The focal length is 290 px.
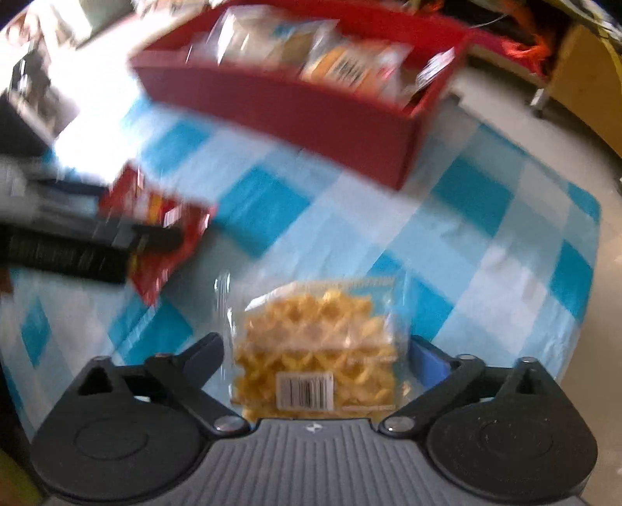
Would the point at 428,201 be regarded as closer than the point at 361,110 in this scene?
No

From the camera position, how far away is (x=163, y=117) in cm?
23.4

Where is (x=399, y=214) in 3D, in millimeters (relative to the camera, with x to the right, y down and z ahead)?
(56, -36, 180)

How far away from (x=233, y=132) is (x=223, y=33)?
97 millimetres

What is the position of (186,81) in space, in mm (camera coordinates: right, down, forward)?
(-106, -157, 186)

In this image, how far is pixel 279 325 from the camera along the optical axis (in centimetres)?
12.5

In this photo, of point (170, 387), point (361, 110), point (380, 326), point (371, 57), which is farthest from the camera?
point (371, 57)

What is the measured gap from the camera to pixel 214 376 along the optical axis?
0.487ft

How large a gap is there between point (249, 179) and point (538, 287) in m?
0.219

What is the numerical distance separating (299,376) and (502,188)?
201mm

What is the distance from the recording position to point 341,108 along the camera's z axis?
0.144 meters

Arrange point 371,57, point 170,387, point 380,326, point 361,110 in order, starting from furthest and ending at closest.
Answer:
1. point 371,57
2. point 361,110
3. point 380,326
4. point 170,387

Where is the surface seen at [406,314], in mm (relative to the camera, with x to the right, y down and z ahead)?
(53, 24, 157)

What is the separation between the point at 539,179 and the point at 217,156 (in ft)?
0.902

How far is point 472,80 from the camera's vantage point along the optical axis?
24.18 inches

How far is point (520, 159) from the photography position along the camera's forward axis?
19.6 centimetres

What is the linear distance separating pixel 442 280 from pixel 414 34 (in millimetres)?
249

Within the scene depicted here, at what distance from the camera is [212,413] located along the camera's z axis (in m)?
0.060

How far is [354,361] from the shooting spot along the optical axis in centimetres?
11.2

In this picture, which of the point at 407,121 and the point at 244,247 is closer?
the point at 407,121

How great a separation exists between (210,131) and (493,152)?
0.243 meters

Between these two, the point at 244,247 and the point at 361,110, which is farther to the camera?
the point at 244,247

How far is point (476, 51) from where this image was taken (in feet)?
1.650
